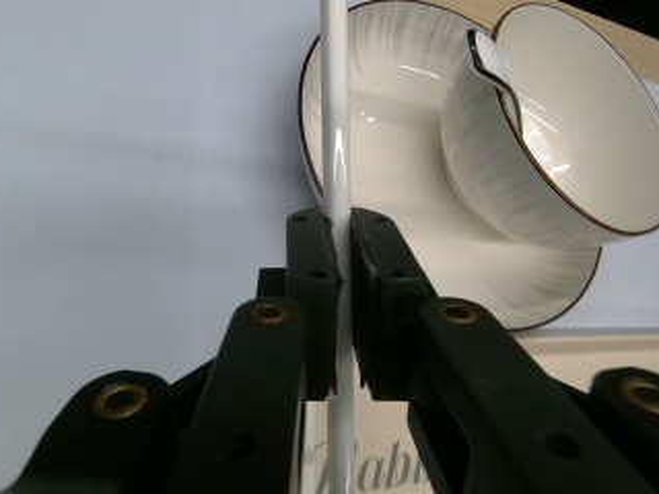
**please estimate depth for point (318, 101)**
0.217 metres

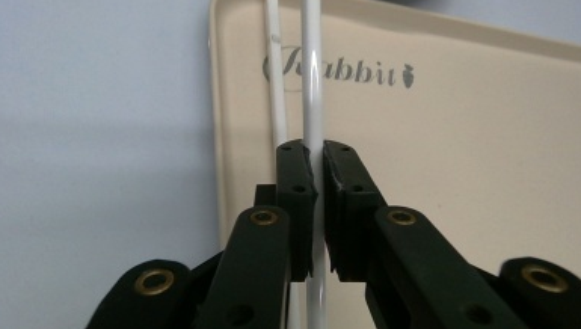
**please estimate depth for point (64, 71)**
0.141 metres

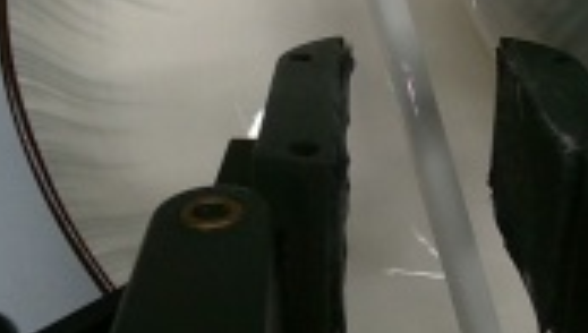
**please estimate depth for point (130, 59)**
0.133 metres

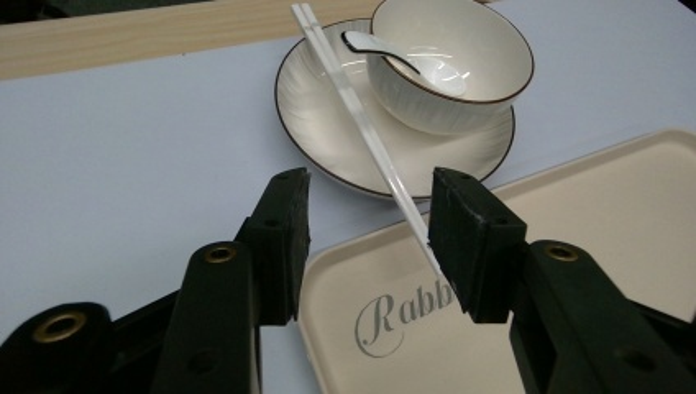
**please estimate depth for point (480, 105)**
0.217 metres

